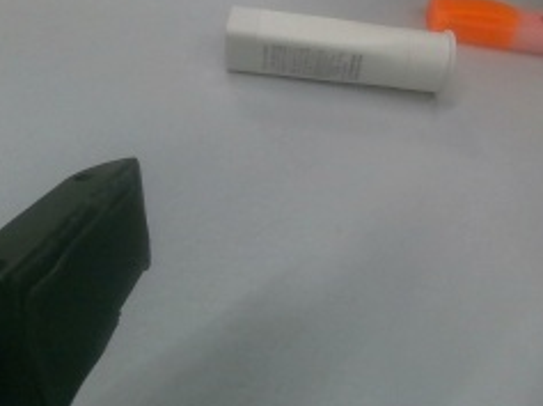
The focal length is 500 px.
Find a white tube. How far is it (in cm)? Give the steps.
Position in the image: (282, 44)
Endpoints: (228, 37), (453, 65)
Span in the image = √((453 - 228)² + (65 - 37)²) = 227 px
Real span ≈ 8.8 cm
Depth = focal length × real span / span in the image = 500 × 8.8 / 227 = 19.4 cm
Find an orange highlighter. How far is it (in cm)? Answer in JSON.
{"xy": [486, 24], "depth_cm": 23.5}
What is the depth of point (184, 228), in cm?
15.0
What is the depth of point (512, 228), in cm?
17.1
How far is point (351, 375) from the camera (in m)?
0.13
